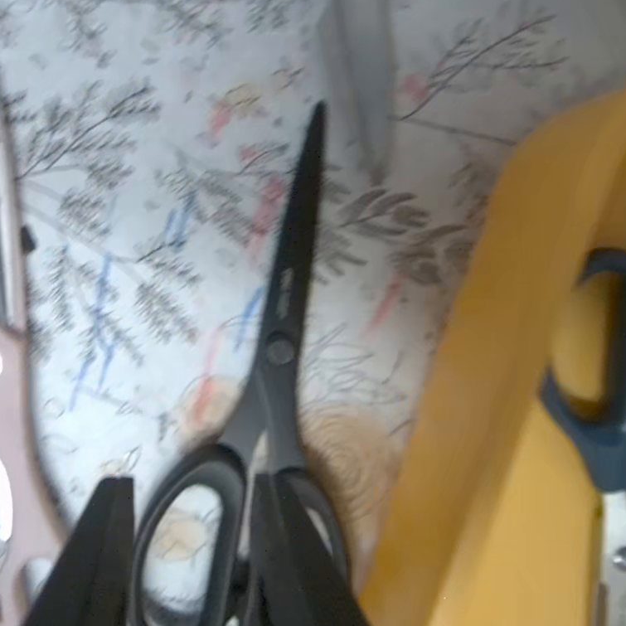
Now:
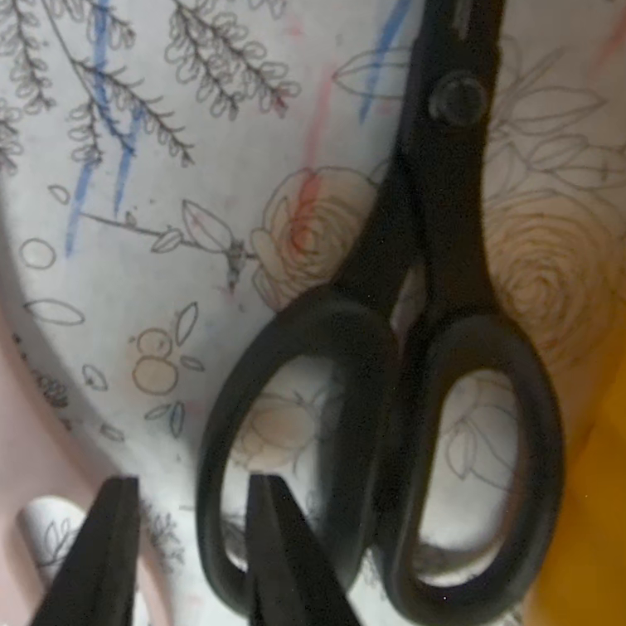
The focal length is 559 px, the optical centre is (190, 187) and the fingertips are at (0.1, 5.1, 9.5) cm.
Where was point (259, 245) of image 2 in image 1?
[178, 416]
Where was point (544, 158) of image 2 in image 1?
[339, 383]
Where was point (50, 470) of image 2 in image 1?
[44, 542]
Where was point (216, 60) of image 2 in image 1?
[159, 312]
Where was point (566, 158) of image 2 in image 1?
[352, 384]
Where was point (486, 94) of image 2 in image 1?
[293, 348]
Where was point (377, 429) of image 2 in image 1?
[238, 539]
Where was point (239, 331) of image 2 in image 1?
[162, 467]
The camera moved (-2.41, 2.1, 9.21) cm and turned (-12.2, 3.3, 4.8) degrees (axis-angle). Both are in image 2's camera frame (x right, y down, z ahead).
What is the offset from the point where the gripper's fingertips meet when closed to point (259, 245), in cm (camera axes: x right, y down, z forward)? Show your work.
Match in image 1: (178, 416)
Lens distortion: small
Without the rotation = (178, 416) rotated by (12.2, -3.3, -4.8) degrees = (161, 288)
Shift in x = 161 - 259 = -98 px
Pixels from centre = 161 - 190 = -29 px
Depth = (focal length * move right - pixels from centre * move ahead) / shift = (559 * (-2.41) - (-29) * 9.21) / (-98) = (-1347.19 - (-267.09)) / (-98) = -1080.1 / (-98) = 11.0 cm
Right of the camera = (x - centre x) * depth / focal length = (259 - 190) * 11.0 / 559 = 1.4 cm
Down from the camera = (y - centre y) * depth / focal length = (245 - 187) * 11.0 / 559 = 1.1 cm
From the fingertips = (right, down, depth) - fingertips = (1.4, 1.1, 11.0) - (0.1, 5.1, 9.5) = (1.3, -4.0, 1.5) cm
If I closed now, would that point be between the fingertips? no
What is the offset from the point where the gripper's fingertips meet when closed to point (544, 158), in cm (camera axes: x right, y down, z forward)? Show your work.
Match in image 1: (339, 383)
Lens distortion: small
Without the rotation = (339, 383) rotated by (12.2, -3.3, -4.8) degrees = (309, 244)
Shift in x = 309 - 544 = -235 px
Pixels from centre = 309 - 190 = 119 px
Depth = (focal length * move right - pixels from centre * move ahead) / shift = (559 * (-2.41) - 119 * 9.21) / (-235) = (-1347.19 - 1095.99) / (-235) = -2443.18 / (-235) = 10.4 cm
Right of the camera = (x - centre x) * depth / focal length = (544 - 190) * 10.4 / 559 = 6.6 cm
Down from the camera = (y - centre y) * depth / focal length = (158 - 187) * 10.4 / 559 = -0.5 cm
From the fingertips = (right, down, depth) - fingertips = (6.6, -0.5, 10.4) - (0.1, 5.1, 9.5) = (6.5, -5.6, 0.9) cm
If I closed now, would that point be between the fingertips? no
